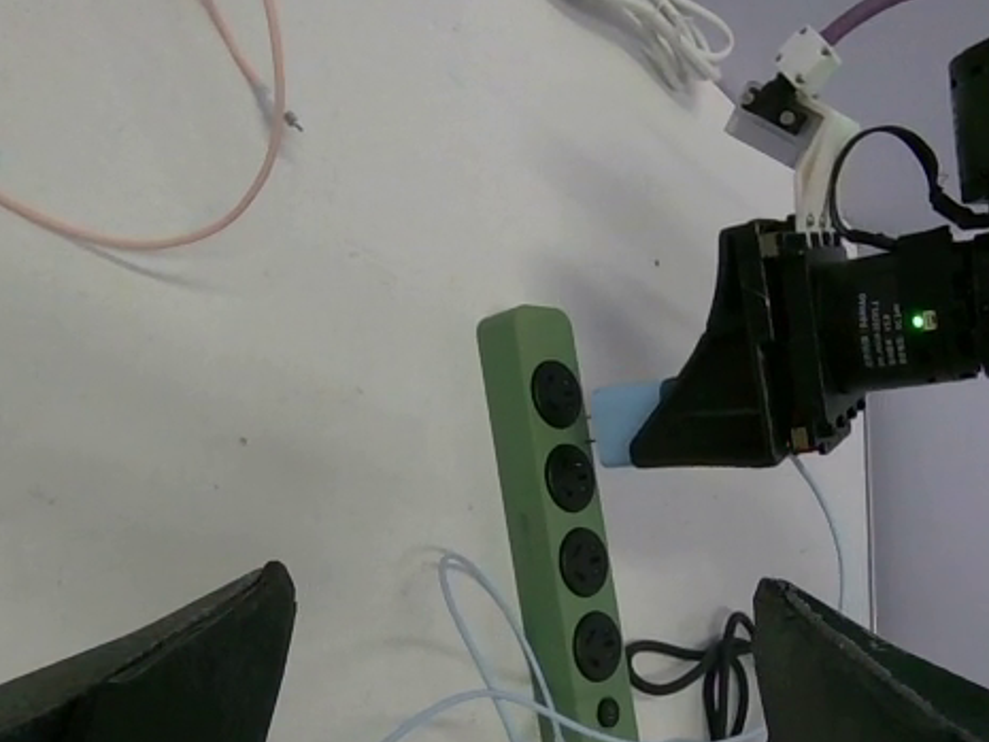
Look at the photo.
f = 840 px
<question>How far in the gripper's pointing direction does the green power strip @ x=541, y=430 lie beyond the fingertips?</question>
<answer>21.8 centimetres</answer>
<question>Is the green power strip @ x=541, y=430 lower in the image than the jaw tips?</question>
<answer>no</answer>
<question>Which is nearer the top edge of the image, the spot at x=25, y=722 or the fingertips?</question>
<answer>the fingertips</answer>
